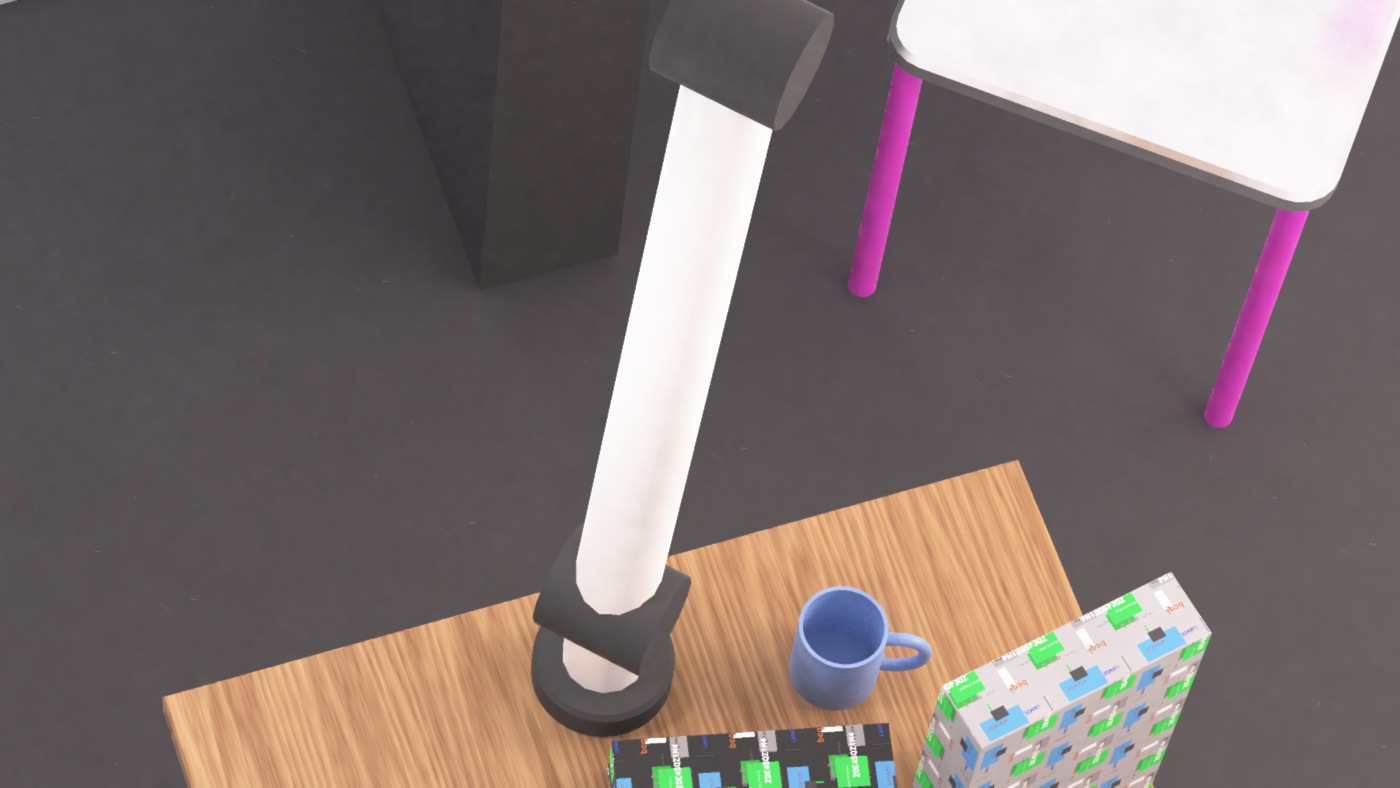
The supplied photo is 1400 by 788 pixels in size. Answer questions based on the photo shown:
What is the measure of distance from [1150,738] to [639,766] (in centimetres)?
37.9

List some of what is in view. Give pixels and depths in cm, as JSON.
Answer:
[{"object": "mug", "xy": [846, 648], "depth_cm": 384.3}]

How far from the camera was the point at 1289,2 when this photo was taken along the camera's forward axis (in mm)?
4702

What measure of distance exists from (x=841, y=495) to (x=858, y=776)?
121.6cm

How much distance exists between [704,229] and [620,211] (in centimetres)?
169.6

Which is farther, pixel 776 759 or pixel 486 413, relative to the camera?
pixel 486 413

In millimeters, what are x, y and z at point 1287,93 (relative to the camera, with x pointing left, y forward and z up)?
(-544, 4655, 278)

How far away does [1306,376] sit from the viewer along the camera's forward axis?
16.550 ft

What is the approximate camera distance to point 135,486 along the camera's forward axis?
16.026 feet

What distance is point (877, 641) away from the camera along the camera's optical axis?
3.810 metres

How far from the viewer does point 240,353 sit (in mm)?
4962

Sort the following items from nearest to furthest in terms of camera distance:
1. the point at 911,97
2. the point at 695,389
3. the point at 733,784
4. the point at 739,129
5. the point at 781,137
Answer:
the point at 739,129
the point at 695,389
the point at 733,784
the point at 911,97
the point at 781,137

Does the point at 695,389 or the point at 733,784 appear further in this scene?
the point at 733,784

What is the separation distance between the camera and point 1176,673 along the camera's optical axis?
358.5 cm

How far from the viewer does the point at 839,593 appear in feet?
12.432

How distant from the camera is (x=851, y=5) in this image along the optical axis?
5.209 meters

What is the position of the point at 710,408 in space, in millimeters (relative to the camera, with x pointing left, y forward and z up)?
(-10, 4974, -14)

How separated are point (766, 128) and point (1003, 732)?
52.9 centimetres
